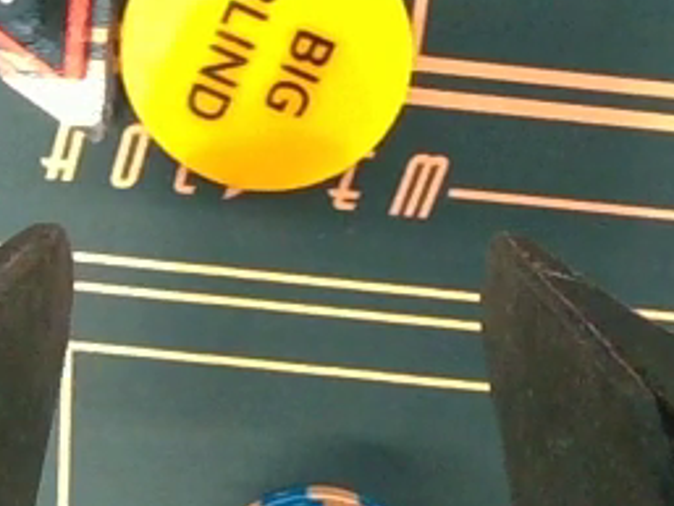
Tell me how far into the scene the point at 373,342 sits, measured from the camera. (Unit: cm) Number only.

20.0

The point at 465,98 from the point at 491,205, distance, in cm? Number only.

2.1

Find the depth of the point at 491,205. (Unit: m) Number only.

0.188

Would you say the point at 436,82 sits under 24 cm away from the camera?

yes

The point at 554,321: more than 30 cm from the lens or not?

no

